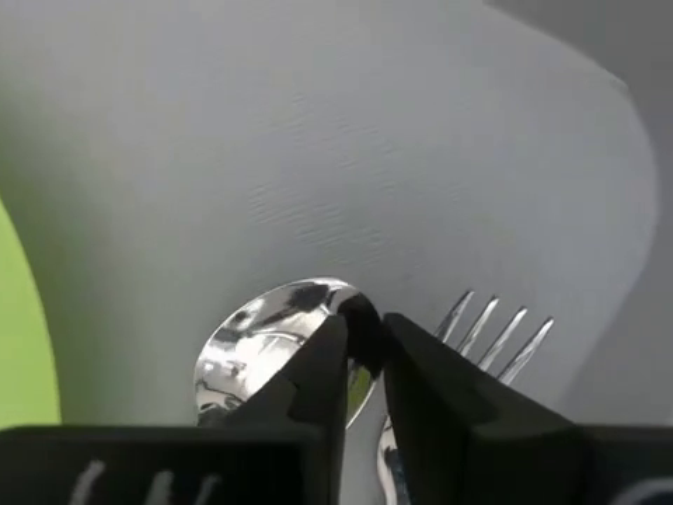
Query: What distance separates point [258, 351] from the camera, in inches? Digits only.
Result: 4.8
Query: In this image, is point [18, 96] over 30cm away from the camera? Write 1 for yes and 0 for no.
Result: 0
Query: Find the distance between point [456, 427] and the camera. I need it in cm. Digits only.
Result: 6.1
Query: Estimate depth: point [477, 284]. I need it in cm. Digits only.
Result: 12.2
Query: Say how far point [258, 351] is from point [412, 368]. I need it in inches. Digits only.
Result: 2.2
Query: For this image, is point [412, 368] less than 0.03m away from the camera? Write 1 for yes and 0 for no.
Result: 0
